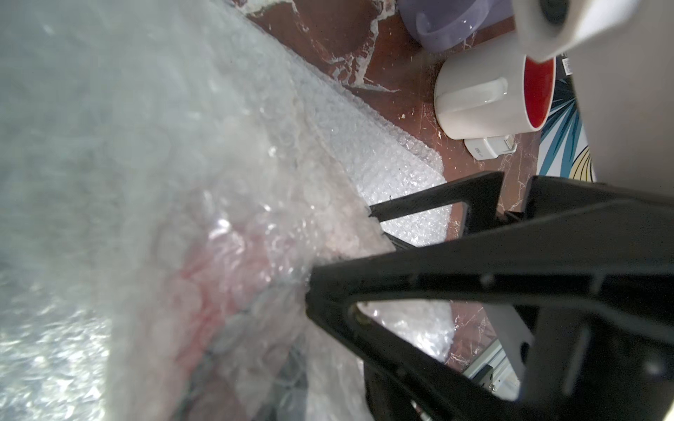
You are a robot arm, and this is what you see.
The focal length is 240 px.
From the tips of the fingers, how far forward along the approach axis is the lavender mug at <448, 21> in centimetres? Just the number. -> 14.0
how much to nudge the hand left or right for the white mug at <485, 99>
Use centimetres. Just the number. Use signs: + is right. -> 12.1
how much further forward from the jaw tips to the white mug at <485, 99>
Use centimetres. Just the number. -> 14.6
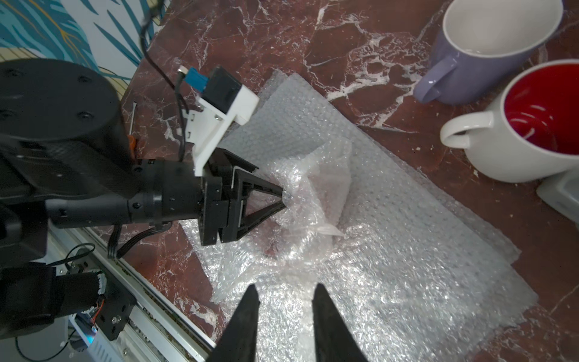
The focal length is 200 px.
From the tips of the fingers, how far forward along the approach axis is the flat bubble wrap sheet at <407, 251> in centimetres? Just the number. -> 12.1
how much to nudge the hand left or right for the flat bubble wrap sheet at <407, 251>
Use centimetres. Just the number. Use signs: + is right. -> 14.7
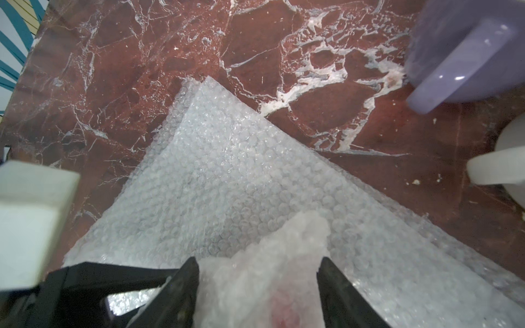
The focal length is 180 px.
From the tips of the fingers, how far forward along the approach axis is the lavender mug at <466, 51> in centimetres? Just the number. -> 4.6
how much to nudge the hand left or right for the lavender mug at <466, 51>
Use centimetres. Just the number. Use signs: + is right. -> 10.5
